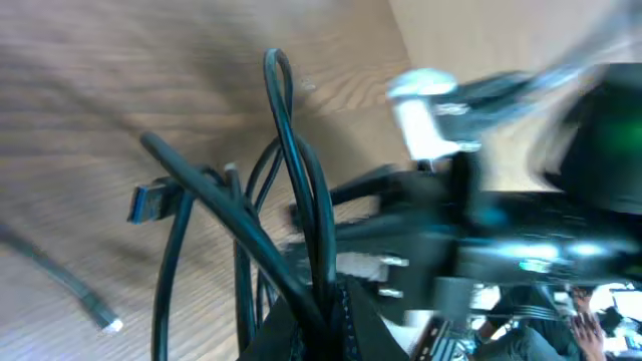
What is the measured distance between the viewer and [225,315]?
28.1 cm

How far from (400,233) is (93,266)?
204mm

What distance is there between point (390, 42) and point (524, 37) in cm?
27.9

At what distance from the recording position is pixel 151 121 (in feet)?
0.890

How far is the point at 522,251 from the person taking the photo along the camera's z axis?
0.553 ft

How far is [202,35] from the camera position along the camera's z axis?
335 millimetres

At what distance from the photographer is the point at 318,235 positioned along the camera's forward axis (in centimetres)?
9.3

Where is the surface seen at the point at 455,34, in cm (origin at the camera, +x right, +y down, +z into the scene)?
(30.9, -34.2, 75.5)

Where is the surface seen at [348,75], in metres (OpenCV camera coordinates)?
(0.043, -0.179, 0.552)

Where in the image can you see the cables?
(298, 165)

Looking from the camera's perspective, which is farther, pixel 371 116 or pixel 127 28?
pixel 371 116

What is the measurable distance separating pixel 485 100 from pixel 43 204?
0.865 feet

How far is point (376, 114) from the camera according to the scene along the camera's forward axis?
59.9 cm

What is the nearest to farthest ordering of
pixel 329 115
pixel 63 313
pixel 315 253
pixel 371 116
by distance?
1. pixel 315 253
2. pixel 63 313
3. pixel 329 115
4. pixel 371 116

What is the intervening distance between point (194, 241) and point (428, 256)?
20.0cm

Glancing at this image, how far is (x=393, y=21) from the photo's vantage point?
0.802 meters

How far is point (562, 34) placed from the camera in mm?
651

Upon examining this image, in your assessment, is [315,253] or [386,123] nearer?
[315,253]
